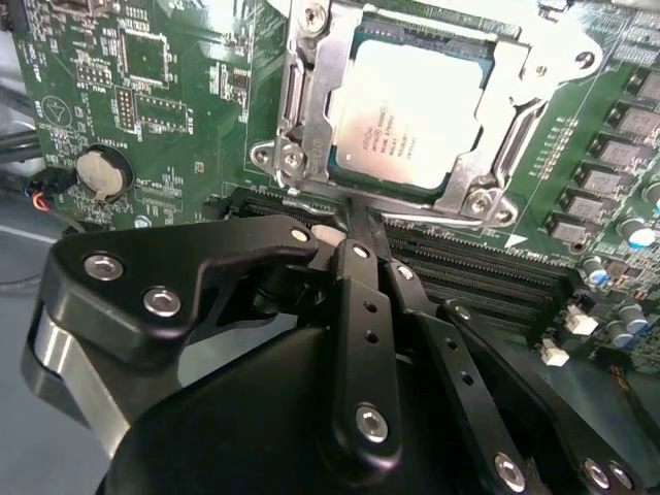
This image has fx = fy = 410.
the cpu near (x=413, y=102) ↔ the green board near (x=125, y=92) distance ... 107mm
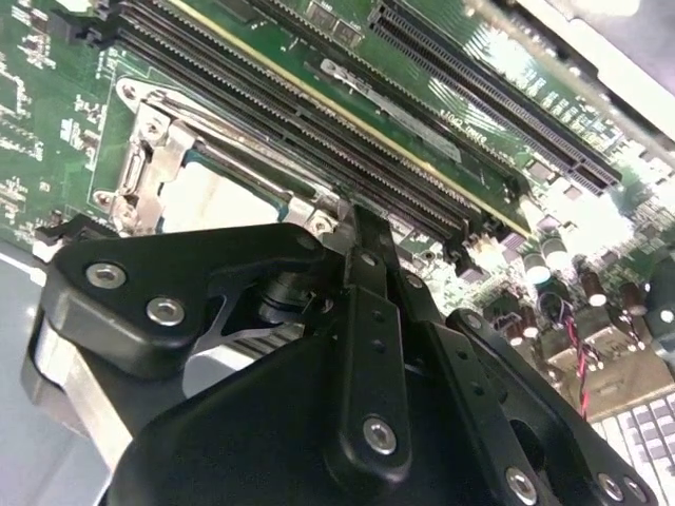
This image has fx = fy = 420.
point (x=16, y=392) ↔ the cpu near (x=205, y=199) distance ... 123mm
